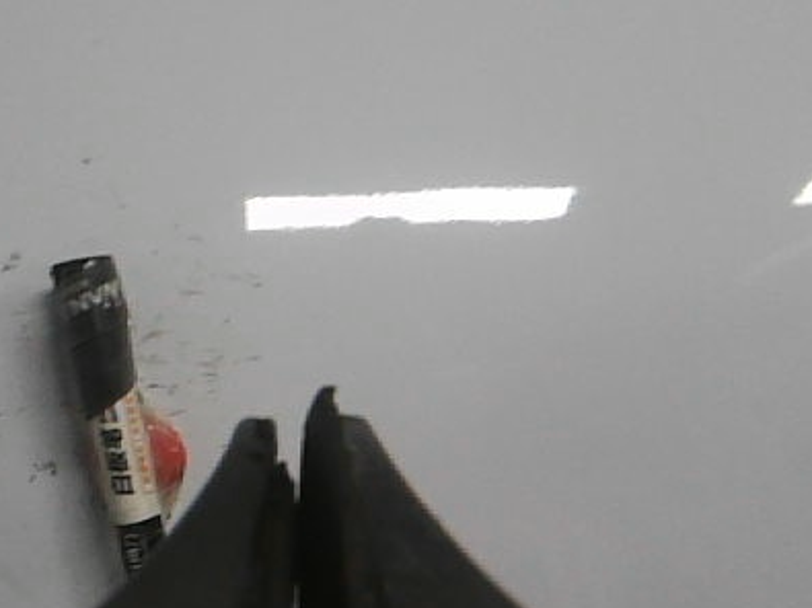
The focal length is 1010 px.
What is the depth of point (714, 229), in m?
0.35
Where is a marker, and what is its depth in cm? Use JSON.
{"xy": [89, 290], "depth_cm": 30.1}
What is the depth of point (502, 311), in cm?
34.4
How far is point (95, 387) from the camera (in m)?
0.30
